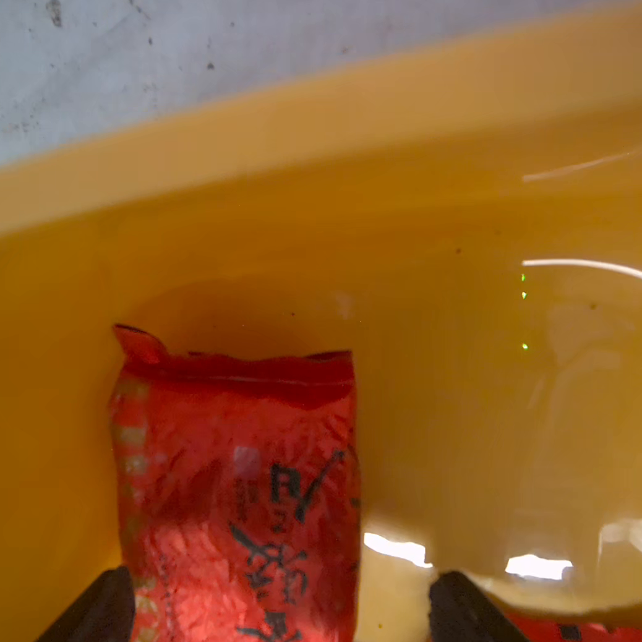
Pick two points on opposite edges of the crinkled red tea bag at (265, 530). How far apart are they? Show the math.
True size ~ 5.6 cm
Opposite edges: (120, 530), (359, 530)
Size in pixels = 359 - 120 = 239 px
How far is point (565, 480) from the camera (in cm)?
9.3
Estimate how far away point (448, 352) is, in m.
0.093
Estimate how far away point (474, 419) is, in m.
0.095
